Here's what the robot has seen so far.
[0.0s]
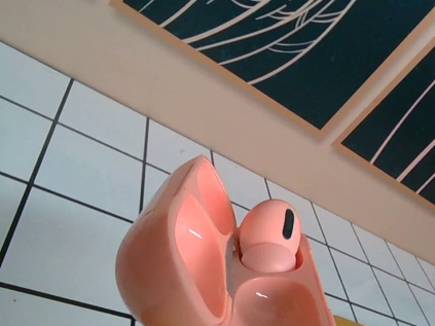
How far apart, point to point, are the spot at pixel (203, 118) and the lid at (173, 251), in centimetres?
50.5
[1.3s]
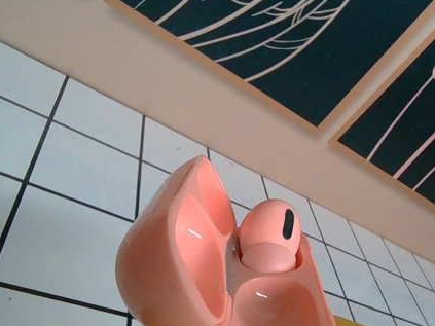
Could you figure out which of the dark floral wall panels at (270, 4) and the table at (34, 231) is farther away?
dark floral wall panels
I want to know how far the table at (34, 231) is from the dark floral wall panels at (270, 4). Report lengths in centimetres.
35.0
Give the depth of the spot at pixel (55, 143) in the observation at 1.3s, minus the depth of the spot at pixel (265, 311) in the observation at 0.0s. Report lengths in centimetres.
33.6
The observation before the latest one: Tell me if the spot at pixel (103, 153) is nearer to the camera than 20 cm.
no
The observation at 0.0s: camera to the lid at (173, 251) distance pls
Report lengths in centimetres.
6.2
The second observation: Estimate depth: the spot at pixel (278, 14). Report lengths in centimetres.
49.0
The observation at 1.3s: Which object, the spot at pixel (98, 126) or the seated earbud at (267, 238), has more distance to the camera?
spot at pixel (98, 126)
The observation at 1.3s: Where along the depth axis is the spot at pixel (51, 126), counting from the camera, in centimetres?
42.5
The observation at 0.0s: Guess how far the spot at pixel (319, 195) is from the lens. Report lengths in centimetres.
66.4
